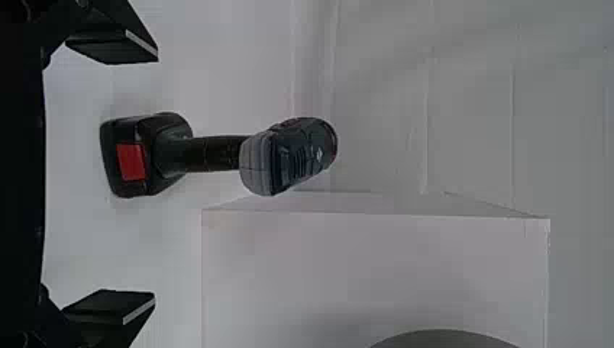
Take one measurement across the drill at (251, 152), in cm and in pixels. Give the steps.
Physical size ≈ 18.8 cm
Endpoints: (103, 156), (336, 151)
Apparent size = sqrt((336 - 103)^2 + (156 - 151)^2) = 233 px
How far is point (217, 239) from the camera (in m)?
0.40
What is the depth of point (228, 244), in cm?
39.5
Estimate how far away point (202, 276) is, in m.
0.40
